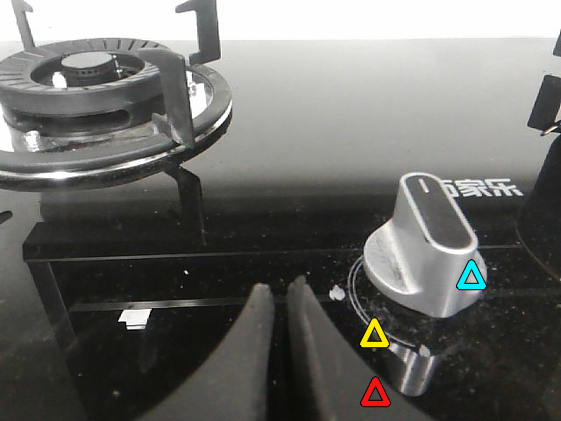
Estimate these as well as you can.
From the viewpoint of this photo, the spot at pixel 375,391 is sixty-nine millimetres away.
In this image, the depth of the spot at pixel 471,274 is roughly one hundred fifty millimetres.
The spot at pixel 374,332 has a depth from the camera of one hundred fifty-six millimetres.
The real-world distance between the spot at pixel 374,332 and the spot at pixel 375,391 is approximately ninety-one millimetres.
